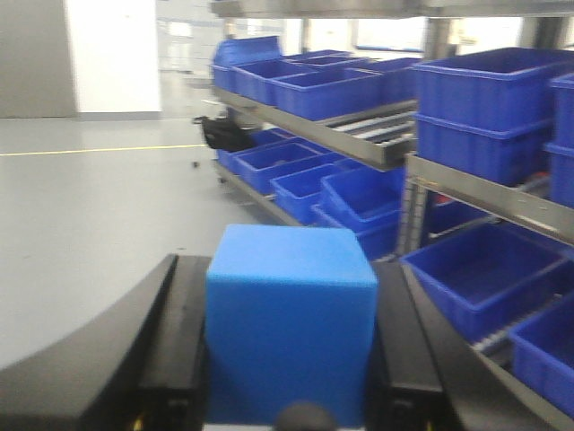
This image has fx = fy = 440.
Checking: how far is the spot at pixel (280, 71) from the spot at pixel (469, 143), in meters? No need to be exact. Roughly 2.3 meters.
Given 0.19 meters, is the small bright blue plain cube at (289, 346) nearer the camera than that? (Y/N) Y
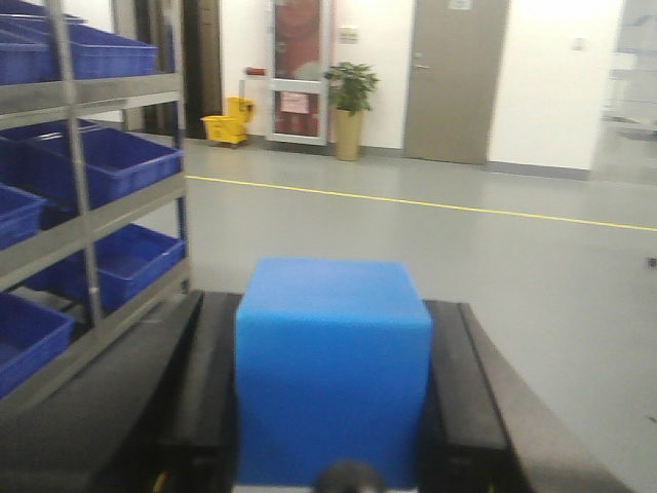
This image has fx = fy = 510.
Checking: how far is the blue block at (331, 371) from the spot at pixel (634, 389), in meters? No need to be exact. Roughly 2.1 meters.
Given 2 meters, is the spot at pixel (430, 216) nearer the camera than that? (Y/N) N
